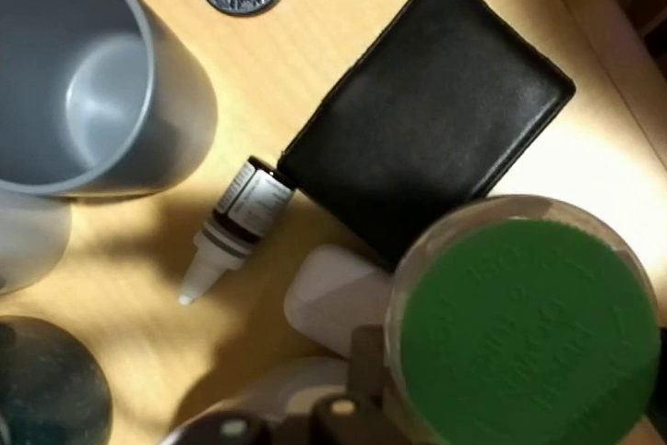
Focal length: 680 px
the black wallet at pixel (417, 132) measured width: 4.3 in
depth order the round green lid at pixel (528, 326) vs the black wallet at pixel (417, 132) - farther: the black wallet
